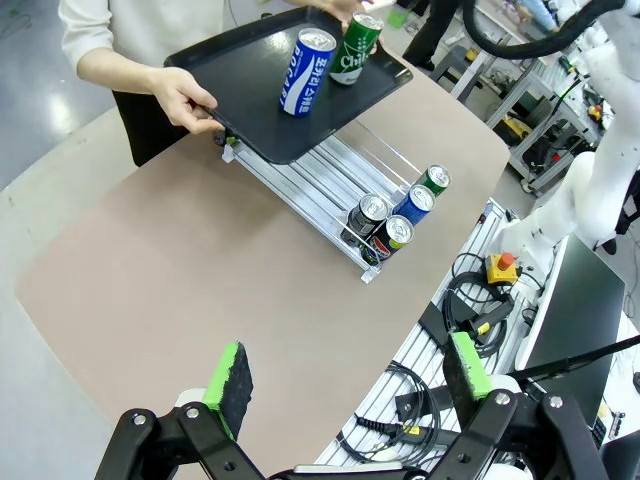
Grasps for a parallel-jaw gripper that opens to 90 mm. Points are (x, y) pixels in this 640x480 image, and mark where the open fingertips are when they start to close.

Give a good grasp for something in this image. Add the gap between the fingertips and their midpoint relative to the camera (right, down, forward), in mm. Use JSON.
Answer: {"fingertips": [[287, 48], [335, 63]], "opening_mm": 76, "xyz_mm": [-11, -287, 503]}

